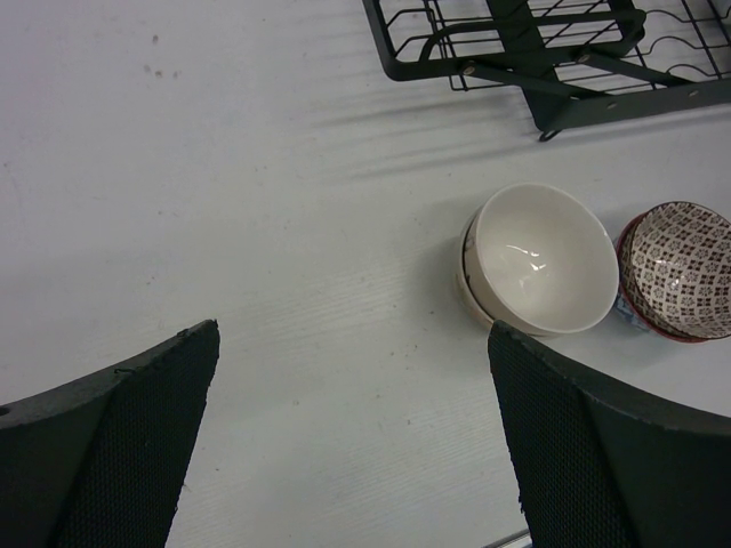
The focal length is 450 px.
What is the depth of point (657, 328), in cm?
35.1
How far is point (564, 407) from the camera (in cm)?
9.3
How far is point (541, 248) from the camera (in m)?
0.374
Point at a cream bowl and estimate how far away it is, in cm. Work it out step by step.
Position in the image: (544, 256)
Endpoints: (463, 252), (617, 268)
Size in the image = √((617 − 463)² + (268 − 252)²) = 155 px
Actual size ≈ 11.9 cm
Depth = focal length × actual size ÷ size in the image = 450 × 11.9 ÷ 155 = 34.5 cm
